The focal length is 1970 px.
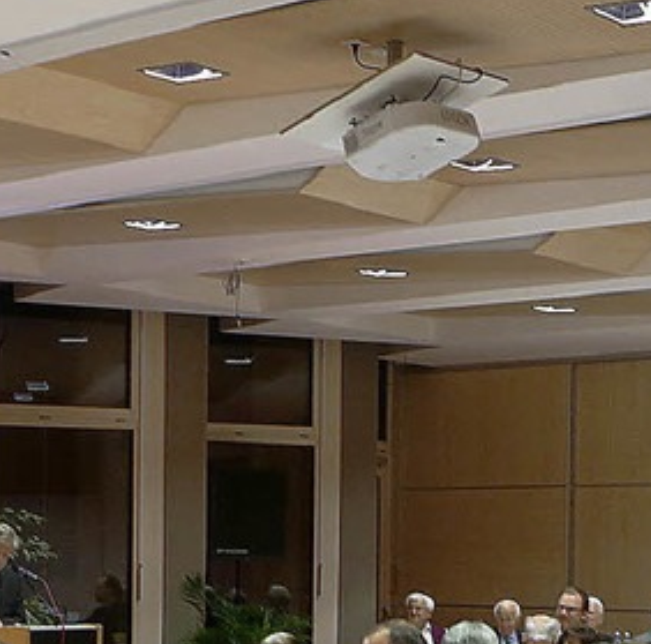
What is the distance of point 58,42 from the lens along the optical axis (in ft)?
21.6

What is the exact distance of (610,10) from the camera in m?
6.48

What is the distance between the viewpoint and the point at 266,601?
1583 cm

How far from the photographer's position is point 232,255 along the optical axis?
38.7 feet

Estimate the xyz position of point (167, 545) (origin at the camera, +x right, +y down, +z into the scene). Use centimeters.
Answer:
(-122, 173, 1529)

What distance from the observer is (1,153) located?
9.19 metres

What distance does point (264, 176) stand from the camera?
9936mm

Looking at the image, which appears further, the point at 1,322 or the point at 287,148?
the point at 1,322

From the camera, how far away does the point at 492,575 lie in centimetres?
1738

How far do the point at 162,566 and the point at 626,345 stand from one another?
4169 mm

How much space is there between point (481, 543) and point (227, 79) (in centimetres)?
1017

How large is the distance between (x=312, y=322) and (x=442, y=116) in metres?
8.53

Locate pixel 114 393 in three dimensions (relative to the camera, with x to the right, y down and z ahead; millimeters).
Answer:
(-1607, 548, 15144)

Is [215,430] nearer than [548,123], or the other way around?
[548,123]

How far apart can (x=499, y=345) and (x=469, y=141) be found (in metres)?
9.80

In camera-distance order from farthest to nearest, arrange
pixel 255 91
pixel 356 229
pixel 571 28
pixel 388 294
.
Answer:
pixel 388 294, pixel 356 229, pixel 255 91, pixel 571 28

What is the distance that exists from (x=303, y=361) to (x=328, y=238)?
17.6 ft

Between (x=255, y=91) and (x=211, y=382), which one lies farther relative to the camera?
(x=211, y=382)

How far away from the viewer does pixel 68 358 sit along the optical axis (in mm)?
14869

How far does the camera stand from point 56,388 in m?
14.8

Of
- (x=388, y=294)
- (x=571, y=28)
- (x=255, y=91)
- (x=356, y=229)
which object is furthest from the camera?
(x=388, y=294)

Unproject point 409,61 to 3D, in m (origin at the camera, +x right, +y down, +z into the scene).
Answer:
(0.29, -0.88, 6.68)

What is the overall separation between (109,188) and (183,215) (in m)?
1.69
